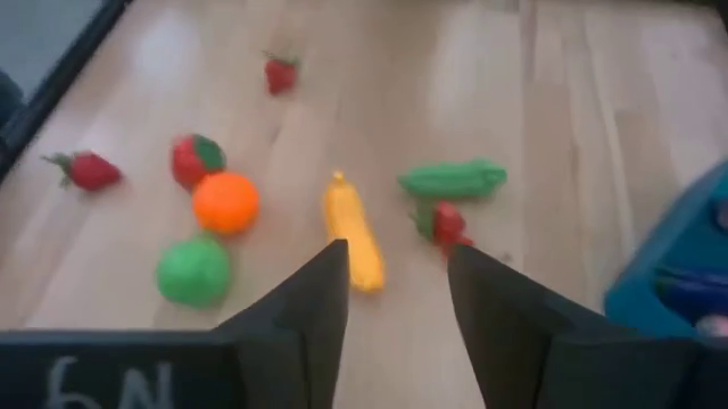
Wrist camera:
- forward distance from the fingertips along the gripper's axis to the orange pumpkin at <225, 193>: 0.18 m
- the orange pumpkin at <225, 193> lateral side vs the fingertips: left
